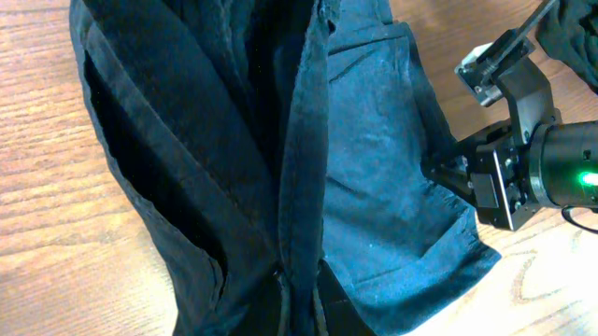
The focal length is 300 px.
Tell me how far it is between the point at (376, 188) and the cloth at (374, 159). A rough figure will do. Answer: 28mm.
The point at (427, 244) is how far from the camera? A rough figure will do. Answer: 297mm.
Given 710mm, is the cloth at (374, 159) nearer the camera than that? Answer: Yes.
What's the distance to the point at (62, 16) from the camera position? A rough figure will do. Answer: 253mm.
